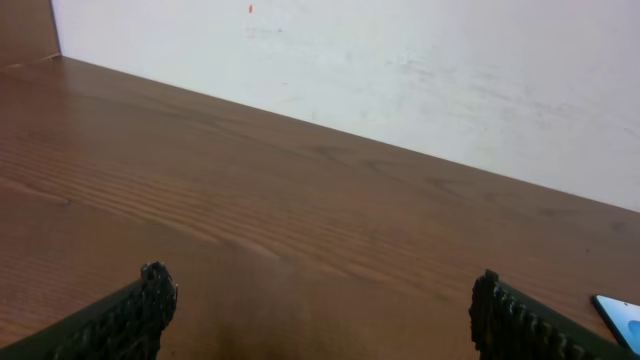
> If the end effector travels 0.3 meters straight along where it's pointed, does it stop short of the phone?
No.
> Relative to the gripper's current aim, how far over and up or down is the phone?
0.332 meters to the right and 0.219 meters down, roughly.
